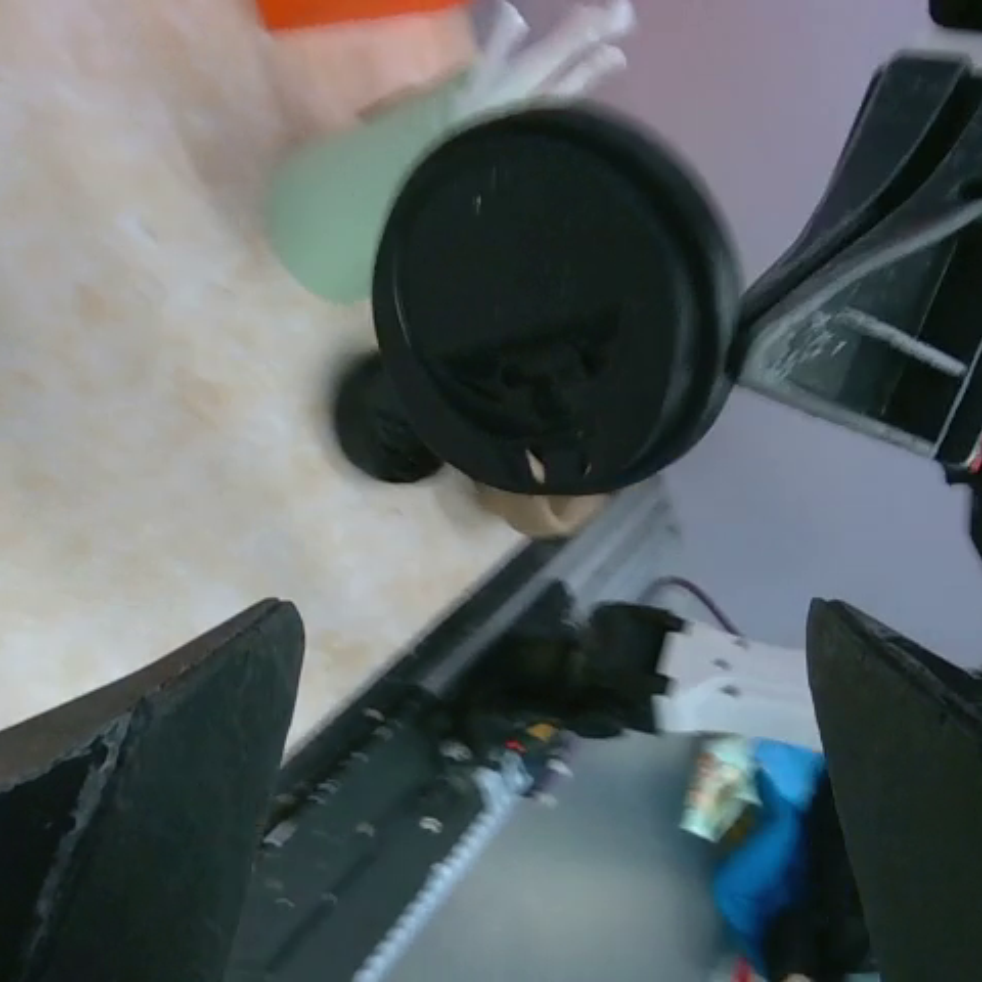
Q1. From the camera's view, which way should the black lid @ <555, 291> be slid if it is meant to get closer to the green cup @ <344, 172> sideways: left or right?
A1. left

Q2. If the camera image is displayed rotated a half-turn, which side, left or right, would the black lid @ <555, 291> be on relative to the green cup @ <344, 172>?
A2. left

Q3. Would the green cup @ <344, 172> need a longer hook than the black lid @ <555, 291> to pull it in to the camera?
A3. yes

